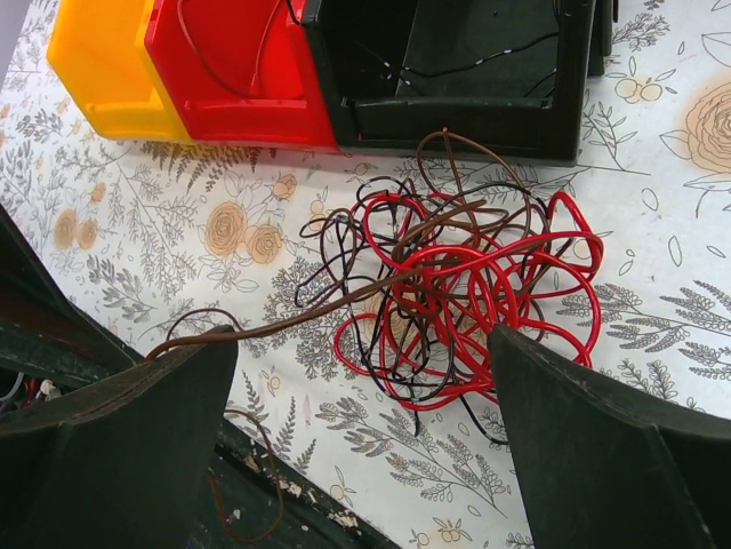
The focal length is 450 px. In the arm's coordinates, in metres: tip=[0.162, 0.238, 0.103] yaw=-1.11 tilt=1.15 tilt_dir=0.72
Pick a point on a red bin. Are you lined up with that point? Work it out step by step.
Red bin: at (232, 60)
Where the gripper would land if lowered vertically: (447, 349)
Error right in the image ≈ -0.137 m
Error up in the image ≈ 0.199 m
Image right, in the arm's axes = (cos(yaw), sin(yaw)) = (cos(-1.11), sin(-1.11)) = (0.445, -0.896)
Image up, in the arm's axes = (-sin(yaw), cos(yaw)) = (0.896, 0.445)
Move = error right · image right + error up · image up = -0.137 · (0.445, -0.896) + 0.199 · (0.896, 0.445) = (0.117, 0.211) m
Goal = tip + move = (0.162, 0.238) + (0.117, 0.211) = (0.279, 0.449) m
Length of the move = √(0.117² + 0.211²) = 0.241 m
Lined up (within 0.02 m)? 0.241 ≥ 0.02, so no
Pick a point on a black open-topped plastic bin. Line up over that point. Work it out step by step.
Black open-topped plastic bin: at (516, 103)
Where the gripper would land if lowered vertically: (447, 349)
Error right in the image ≈ 0.048 m
Error up in the image ≈ 0.096 m
Image right, in the arm's axes = (cos(yaw), sin(yaw)) = (cos(-1.11), sin(-1.11)) = (0.445, -0.896)
Image up, in the arm's axes = (-sin(yaw), cos(yaw)) = (0.896, 0.445)
Move = error right · image right + error up · image up = 0.048 · (0.445, -0.896) + 0.096 · (0.896, 0.445) = (0.107, 0.000) m
Goal = tip + move = (0.162, 0.238) + (0.107, 0.000) = (0.269, 0.238) m
Length of the move = √(0.107² + 0.000²) = 0.107 m
Already lined up (within 0.02 m)? 0.107 ≥ 0.02, so no
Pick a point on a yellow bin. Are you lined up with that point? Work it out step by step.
Yellow bin: at (99, 60)
Where the gripper would land if lowered vertically: (447, 349)
Error right in the image ≈ -0.253 m
Error up in the image ≈ 0.225 m
Image right, in the arm's axes = (cos(yaw), sin(yaw)) = (cos(-1.11), sin(-1.11)) = (0.445, -0.896)
Image up, in the arm's axes = (-sin(yaw), cos(yaw)) = (0.896, 0.445)
Move = error right · image right + error up · image up = -0.253 · (0.445, -0.896) + 0.225 · (0.896, 0.445) = (0.089, 0.327) m
Goal = tip + move = (0.162, 0.238) + (0.089, 0.327) = (0.251, 0.565) m
Length of the move = √(0.089² + 0.327²) = 0.339 m
Lined up (within 0.02 m)? 0.339 ≥ 0.02, so no
